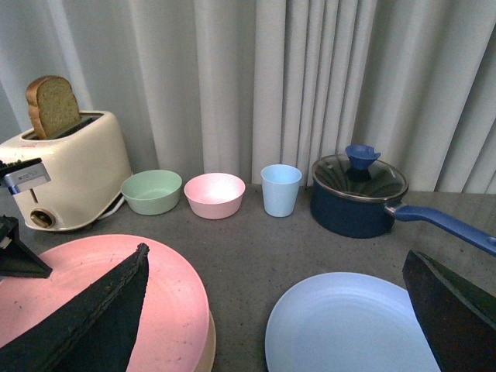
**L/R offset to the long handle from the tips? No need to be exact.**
Right: 23 centimeters

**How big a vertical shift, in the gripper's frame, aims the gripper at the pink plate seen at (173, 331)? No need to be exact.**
Down: 24 centimeters

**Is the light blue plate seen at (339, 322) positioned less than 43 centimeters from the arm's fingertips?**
Yes

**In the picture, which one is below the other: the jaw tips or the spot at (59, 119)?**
The jaw tips

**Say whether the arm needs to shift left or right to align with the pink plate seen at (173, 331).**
Left

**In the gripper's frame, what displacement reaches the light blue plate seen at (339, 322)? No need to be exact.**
Right: 11 centimeters / down: 27 centimeters / forward: 18 centimeters

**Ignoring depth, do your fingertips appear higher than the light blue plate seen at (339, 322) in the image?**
Yes

